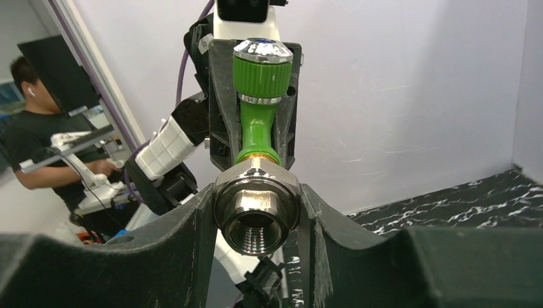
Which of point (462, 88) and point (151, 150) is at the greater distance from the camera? point (462, 88)
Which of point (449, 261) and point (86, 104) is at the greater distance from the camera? point (86, 104)
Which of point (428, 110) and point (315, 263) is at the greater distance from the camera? point (428, 110)
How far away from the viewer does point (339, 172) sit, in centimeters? about 83.0 centimetres
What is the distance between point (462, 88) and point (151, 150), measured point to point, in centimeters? about 78.1 centimetres
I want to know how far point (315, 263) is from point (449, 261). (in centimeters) about 6.4 centimetres
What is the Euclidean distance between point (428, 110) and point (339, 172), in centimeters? about 29.4 centimetres
